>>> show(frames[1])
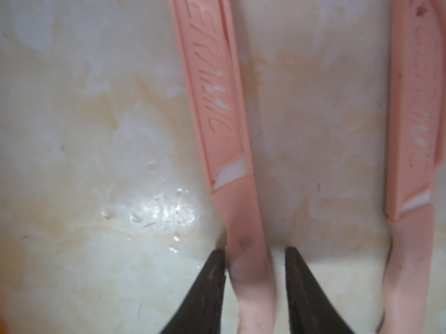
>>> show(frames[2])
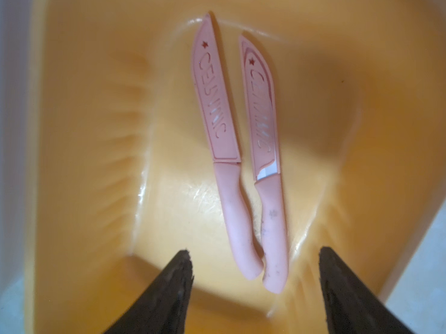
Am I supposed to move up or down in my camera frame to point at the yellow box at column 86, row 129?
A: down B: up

B

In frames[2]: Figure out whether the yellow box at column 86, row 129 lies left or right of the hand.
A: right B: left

B

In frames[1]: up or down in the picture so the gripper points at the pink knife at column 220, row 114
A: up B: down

A

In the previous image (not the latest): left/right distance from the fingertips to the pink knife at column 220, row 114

Left 1.2 cm.

